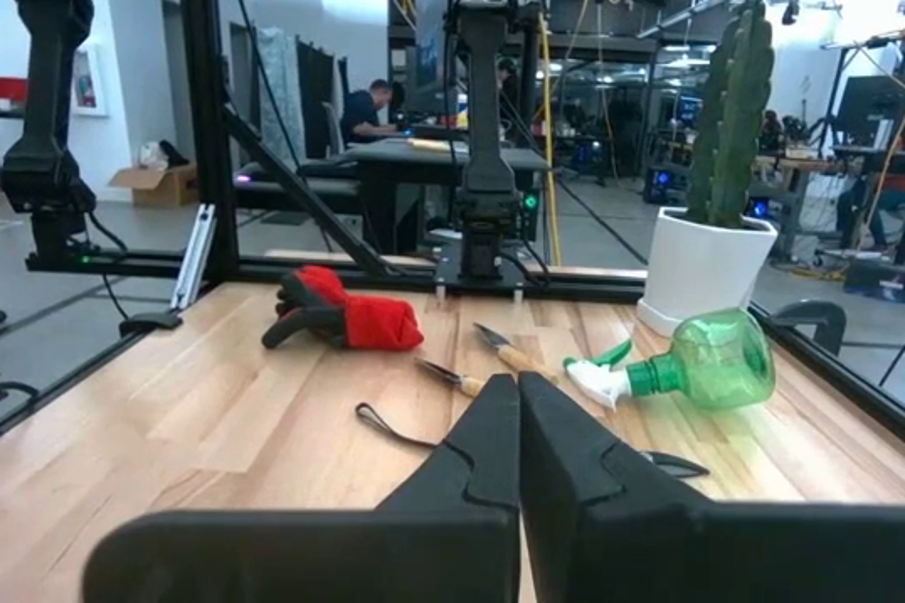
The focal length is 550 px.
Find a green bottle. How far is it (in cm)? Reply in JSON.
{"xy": [715, 366], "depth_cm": 46.2}
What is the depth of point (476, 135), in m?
0.726
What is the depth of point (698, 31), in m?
5.655
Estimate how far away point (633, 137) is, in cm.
614.2
